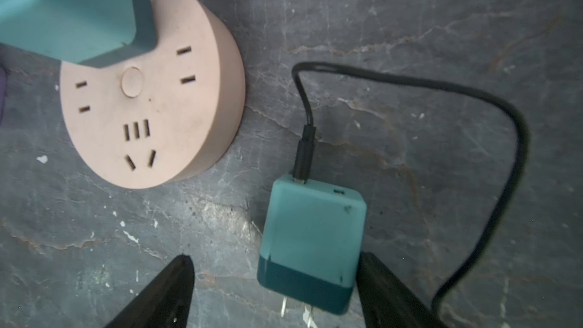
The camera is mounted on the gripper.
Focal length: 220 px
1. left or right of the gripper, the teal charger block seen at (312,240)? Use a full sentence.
The teal charger block seen at (312,240) lies to the gripper's right.
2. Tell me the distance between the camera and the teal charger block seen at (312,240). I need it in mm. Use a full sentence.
Seen from the camera, the teal charger block seen at (312,240) lies at a depth of 87 millimetres.
